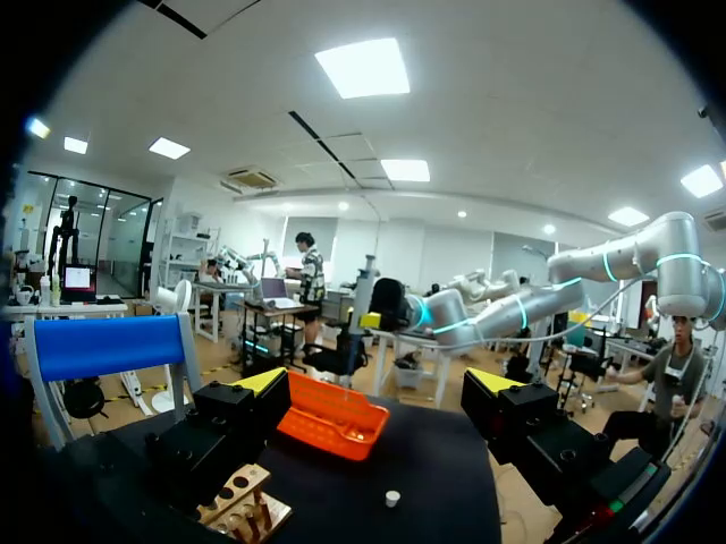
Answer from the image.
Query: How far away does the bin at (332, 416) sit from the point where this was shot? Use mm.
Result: The distance from the camera to the bin at (332, 416) is 529 mm.
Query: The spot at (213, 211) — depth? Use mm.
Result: From the viewpoint of this photo, the spot at (213, 211) is 4101 mm away.
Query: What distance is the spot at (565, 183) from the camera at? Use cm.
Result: In camera coordinates, the spot at (565, 183) has a depth of 215.9 cm.
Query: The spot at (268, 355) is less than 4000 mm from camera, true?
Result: yes
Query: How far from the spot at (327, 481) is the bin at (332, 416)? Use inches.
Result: As the crow flies, the bin at (332, 416) to the spot at (327, 481) is 8.6 in.
